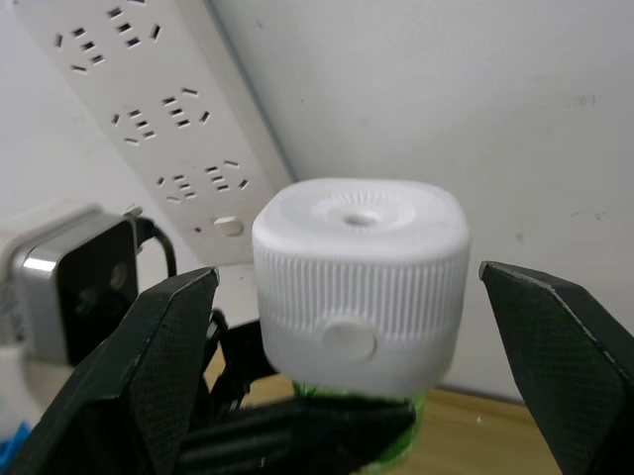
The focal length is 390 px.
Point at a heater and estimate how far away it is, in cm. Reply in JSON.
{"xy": [362, 282], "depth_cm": 8.8}
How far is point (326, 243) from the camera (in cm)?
9.0
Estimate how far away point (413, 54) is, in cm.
16.7
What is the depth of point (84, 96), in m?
0.204
